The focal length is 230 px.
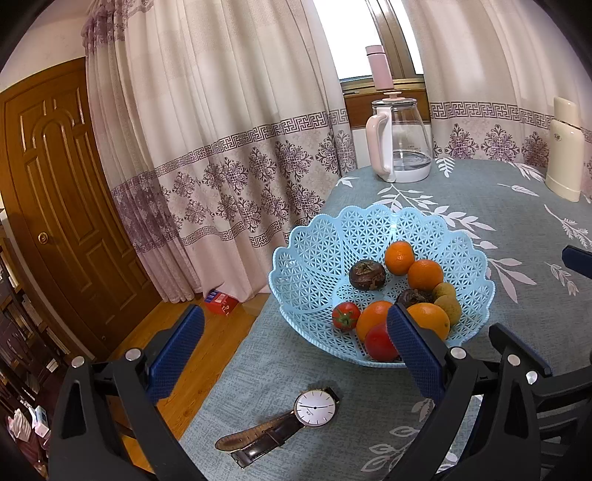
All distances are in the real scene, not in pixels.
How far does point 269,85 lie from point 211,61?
249 millimetres

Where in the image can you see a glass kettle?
(402, 141)

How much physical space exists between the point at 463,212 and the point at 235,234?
93.5 cm

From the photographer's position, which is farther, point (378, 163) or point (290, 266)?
point (378, 163)

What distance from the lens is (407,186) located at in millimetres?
431

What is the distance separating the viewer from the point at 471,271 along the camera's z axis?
177 mm

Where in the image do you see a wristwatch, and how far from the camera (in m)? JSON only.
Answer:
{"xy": [315, 409], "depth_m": 0.137}

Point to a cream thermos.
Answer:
(564, 148)

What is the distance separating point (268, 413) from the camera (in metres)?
0.148

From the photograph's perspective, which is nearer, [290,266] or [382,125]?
[290,266]

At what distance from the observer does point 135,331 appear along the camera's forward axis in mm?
1295

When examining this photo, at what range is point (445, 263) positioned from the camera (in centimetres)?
21.6

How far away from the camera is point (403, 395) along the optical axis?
5.25 inches

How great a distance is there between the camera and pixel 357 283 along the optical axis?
0.737ft

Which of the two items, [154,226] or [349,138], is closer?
[349,138]

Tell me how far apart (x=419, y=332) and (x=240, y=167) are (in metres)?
0.795

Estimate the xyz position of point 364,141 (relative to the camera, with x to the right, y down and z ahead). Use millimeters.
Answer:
(234, -332, 676)

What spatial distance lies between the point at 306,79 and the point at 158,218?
3.605 feet

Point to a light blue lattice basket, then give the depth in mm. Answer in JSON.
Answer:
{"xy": [315, 259], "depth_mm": 261}

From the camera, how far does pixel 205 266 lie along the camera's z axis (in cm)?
123.1

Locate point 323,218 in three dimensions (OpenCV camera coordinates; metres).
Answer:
(0.037, -0.029, 0.278)
